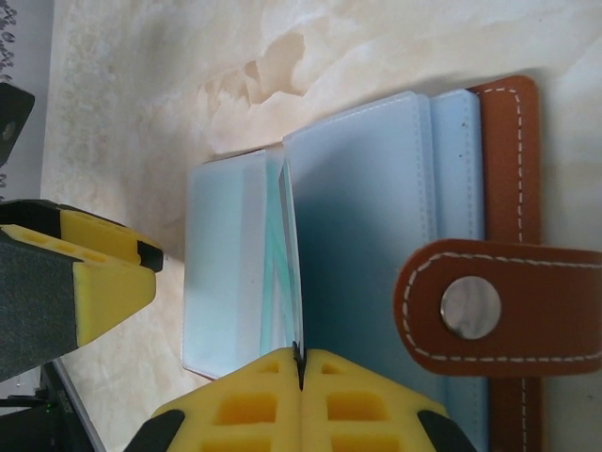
The depth at pixel (x=576, y=167) is eight centimetres.
Pixel (x=371, y=399) lies at roughly seven centimetres from the camera.
Pixel (x=514, y=147) sits eight centimetres from the camera.
From pixel (x=562, y=146) to pixel (x=159, y=287) it is twenty-two centimetres.
